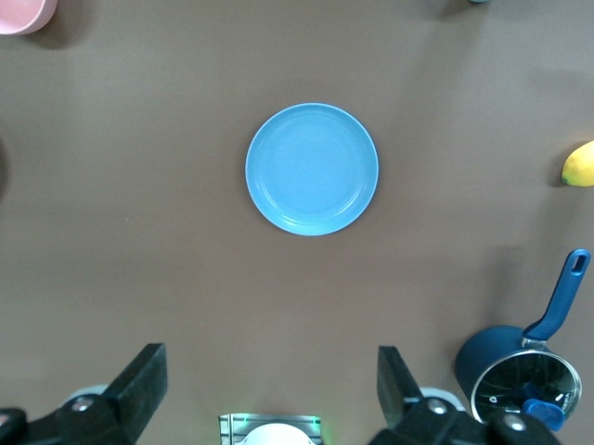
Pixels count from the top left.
What's the camera depth reading for the blue plate at <312, 169>?
Answer:
Approximately 55.4 cm.
Is the spot at pixel <531, 420> at a shallower depth than the spot at pixel <74, 233>? Write 1 for yes and 0 for no.
Answer:
1
Report the depth value at the spot at pixel <244, 163>.
Answer:
About 55.9 cm.
The spot at pixel <232, 322> is less than 100 cm from camera, true? Write 1 for yes and 0 for no.
Answer:
1
Which is farther out, the spot at pixel <238, 425> or the spot at pixel <259, 212>?
Answer:
The spot at pixel <238, 425>, by depth.
Compute the depth of the spot at pixel <503, 254> in camera coordinates.
Answer:
Roughly 59.2 cm.
